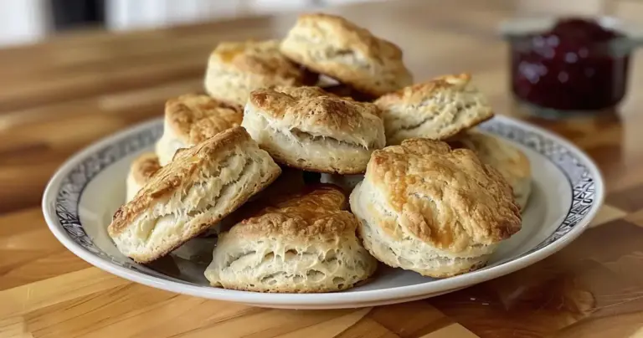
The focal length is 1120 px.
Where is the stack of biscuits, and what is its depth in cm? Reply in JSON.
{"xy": [336, 135], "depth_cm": 50.5}
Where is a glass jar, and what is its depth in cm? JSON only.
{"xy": [568, 64], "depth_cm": 74.4}
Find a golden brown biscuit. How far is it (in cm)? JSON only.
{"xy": [434, 207], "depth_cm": 47.9}
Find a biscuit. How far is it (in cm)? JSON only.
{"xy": [192, 194], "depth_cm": 48.0}
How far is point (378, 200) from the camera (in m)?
0.486
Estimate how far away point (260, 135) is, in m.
0.517
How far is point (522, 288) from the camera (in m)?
0.506
